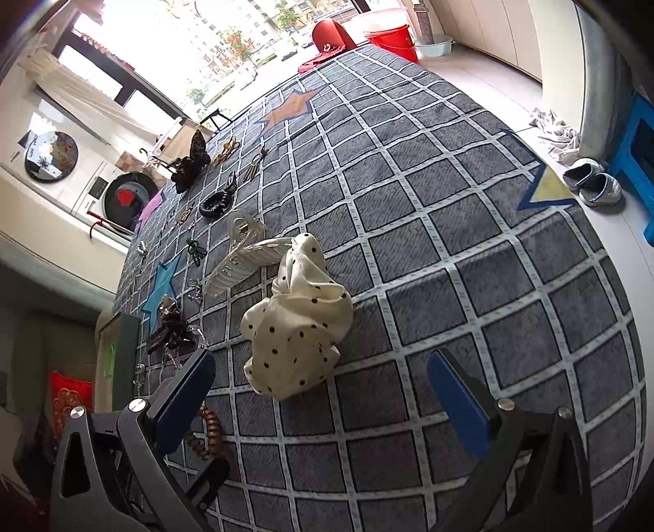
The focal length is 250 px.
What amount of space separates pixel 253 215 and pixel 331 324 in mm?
174

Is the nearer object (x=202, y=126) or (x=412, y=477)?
(x=412, y=477)

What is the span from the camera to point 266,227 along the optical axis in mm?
222

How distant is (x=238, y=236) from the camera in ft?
0.677

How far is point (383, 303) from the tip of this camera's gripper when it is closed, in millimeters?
43

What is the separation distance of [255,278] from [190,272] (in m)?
0.121

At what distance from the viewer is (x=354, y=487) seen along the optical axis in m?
0.104

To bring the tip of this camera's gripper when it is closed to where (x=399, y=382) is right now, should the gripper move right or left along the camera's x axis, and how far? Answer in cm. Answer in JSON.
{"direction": "right", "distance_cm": 4.0}

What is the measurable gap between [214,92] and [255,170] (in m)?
2.039

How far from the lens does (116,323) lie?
0.330 m

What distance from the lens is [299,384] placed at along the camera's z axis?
0.352 feet

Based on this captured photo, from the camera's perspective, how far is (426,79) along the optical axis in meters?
0.200

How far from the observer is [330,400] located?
0.133 meters

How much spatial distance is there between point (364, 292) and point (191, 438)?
0.635 feet

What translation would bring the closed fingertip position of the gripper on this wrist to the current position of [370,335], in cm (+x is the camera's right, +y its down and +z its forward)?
(2.7, -0.6, 0.8)

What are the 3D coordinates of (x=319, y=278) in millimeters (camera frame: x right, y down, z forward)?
(0, -1, 117)

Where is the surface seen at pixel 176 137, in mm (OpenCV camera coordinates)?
(-1023, -1015, 1367)

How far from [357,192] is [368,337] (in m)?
0.108

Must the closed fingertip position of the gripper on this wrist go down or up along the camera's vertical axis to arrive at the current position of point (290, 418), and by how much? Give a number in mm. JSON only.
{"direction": "down", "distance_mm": 50}

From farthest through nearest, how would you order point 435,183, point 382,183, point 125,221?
point 125,221, point 382,183, point 435,183

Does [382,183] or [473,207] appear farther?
[382,183]

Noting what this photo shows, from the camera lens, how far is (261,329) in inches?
3.89

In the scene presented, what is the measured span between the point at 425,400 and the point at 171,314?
25.3 cm

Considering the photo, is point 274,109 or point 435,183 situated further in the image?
point 274,109

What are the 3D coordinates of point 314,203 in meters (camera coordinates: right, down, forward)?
(-0.004, -0.063, 0.201)

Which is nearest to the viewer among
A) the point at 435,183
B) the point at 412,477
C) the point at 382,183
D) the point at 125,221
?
the point at 412,477

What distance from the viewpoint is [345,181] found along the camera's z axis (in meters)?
0.195
